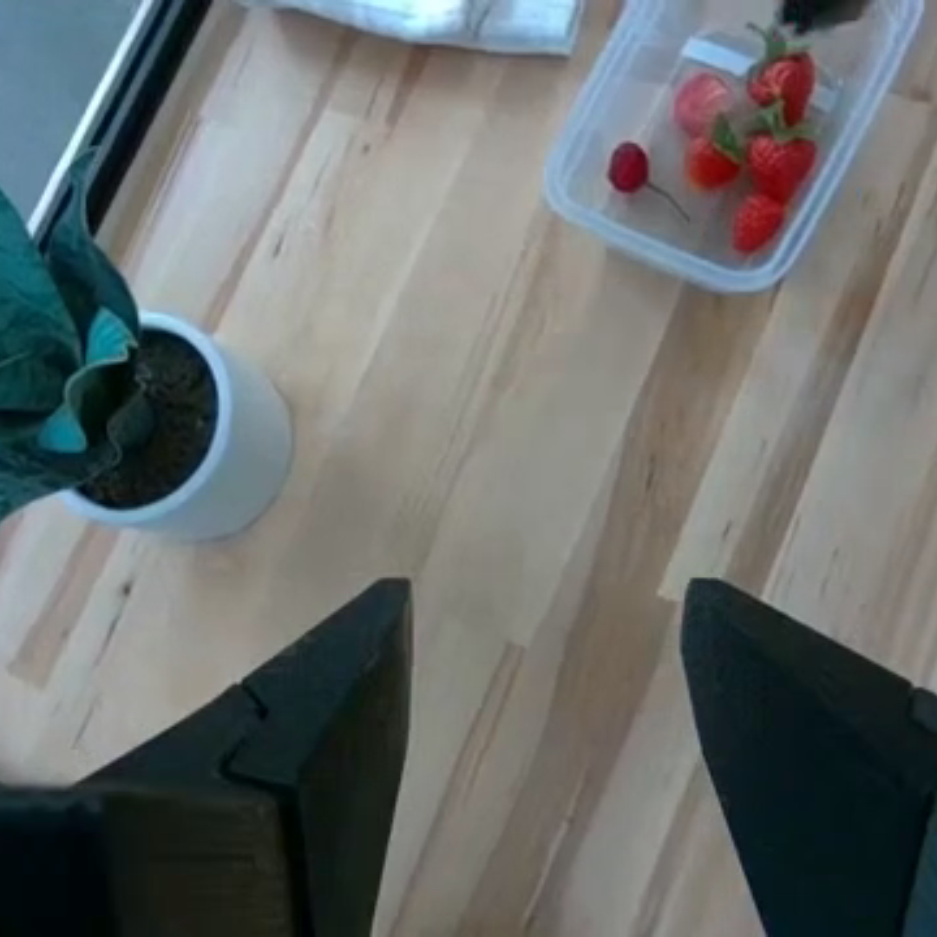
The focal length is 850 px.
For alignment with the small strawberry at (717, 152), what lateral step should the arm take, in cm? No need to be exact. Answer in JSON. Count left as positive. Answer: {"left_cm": -10}
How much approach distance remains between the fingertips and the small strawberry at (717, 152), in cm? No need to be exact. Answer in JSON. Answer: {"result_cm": 35}
